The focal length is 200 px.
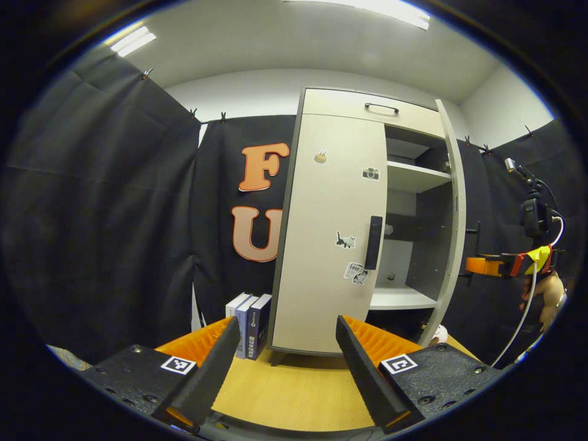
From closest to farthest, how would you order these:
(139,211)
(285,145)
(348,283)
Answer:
(348,283), (139,211), (285,145)

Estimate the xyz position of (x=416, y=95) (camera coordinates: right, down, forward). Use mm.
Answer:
(985, -1129, 1012)

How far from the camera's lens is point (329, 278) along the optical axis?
0.480 metres

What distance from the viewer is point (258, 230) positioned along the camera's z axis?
3.400 ft

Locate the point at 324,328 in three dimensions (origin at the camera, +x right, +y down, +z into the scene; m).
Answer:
(0.088, 0.345, 0.471)

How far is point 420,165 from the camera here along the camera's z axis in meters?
0.675

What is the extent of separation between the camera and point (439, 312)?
1.338 ft

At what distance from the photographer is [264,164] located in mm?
1053

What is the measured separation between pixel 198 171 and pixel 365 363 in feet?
4.149

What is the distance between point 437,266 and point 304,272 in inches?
18.03

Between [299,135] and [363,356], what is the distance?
1.865 ft

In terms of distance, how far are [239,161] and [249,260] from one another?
651 millimetres

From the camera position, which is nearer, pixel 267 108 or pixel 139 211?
pixel 139 211

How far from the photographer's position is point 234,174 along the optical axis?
3.526 ft

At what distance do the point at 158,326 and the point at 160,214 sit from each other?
0.695 m

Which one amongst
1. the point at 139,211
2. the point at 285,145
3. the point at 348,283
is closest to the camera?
the point at 348,283

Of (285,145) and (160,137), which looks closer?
(160,137)

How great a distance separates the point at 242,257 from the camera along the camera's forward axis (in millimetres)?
1058

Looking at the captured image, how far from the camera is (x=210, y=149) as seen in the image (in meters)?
1.097

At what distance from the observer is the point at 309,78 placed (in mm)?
1120

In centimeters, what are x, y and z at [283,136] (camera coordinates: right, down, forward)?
(-5.7, -56.2, 106.2)

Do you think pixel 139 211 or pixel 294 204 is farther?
pixel 139 211

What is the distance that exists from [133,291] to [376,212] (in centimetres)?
100.7
